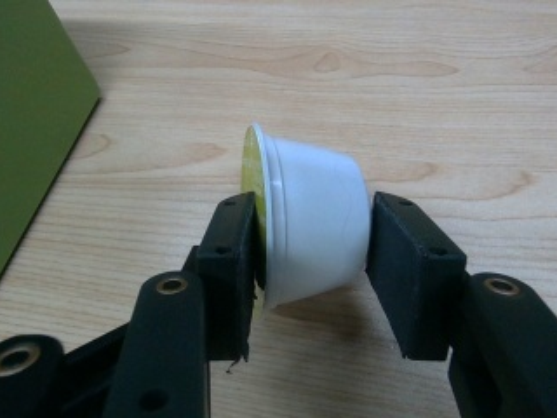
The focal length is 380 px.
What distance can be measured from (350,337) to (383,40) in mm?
143

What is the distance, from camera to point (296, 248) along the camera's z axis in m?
0.087

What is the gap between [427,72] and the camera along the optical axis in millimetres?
170

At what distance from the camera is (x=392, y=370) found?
108 millimetres

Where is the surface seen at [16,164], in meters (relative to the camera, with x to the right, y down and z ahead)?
(-0.092, -0.016, 0.132)

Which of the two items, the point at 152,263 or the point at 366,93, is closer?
the point at 152,263

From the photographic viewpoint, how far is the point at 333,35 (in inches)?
7.42

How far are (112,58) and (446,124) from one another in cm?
16.5

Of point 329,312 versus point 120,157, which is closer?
point 329,312

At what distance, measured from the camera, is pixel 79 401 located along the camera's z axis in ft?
0.194

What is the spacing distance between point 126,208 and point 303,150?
81 millimetres

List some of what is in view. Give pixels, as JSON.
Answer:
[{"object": "yellow foil lid", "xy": [251, 169]}]

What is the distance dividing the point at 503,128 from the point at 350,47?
78 millimetres

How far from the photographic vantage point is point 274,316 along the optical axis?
0.388ft

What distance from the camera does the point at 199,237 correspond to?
13.5cm

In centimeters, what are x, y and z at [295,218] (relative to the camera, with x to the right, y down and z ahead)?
(0.4, 0.2, 8.7)

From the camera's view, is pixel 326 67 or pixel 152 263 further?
pixel 326 67

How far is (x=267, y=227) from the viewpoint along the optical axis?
3.39 inches
